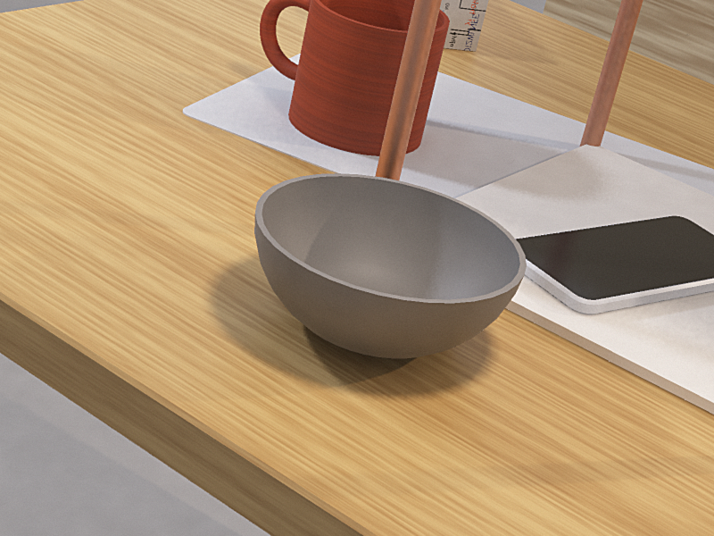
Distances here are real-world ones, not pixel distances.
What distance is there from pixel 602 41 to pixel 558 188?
33.6cm

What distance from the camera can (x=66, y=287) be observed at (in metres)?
0.711

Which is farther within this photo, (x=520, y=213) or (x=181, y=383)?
(x=520, y=213)

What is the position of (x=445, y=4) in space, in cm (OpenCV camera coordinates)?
(6.2, -18.4, 110.6)

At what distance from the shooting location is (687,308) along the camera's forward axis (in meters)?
0.808

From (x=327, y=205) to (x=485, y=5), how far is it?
1.306 ft

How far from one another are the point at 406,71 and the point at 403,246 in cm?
8.5

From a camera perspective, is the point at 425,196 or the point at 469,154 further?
the point at 469,154

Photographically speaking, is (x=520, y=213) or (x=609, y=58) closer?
(x=520, y=213)

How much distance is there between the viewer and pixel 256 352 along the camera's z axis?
0.694m

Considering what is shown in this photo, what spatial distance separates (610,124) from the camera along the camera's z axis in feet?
3.452

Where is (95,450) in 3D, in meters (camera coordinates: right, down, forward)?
(-0.357, 0.249, 2.169)

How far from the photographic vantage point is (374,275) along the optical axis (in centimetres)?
76.5

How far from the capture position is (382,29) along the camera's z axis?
34.76 inches

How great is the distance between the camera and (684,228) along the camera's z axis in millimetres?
880

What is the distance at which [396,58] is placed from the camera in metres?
0.892

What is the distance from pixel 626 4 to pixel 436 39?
12.9cm
